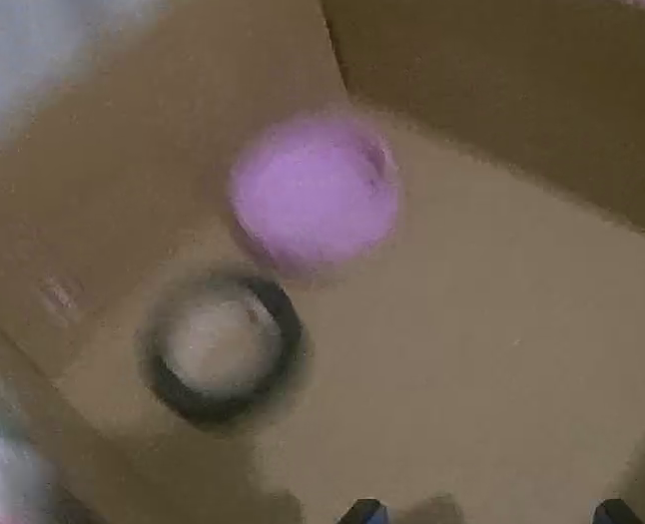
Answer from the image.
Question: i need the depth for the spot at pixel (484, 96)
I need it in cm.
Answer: About 32.4 cm.

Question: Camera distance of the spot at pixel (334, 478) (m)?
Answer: About 0.270 m.

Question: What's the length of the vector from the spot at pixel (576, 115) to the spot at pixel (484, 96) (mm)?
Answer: Roughly 49 mm.

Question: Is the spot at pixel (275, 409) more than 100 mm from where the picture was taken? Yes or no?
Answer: Yes.

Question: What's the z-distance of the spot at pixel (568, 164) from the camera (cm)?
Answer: Roughly 31.2 cm from the viewpoint.

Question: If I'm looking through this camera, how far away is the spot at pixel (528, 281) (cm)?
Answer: That's 30.2 cm.

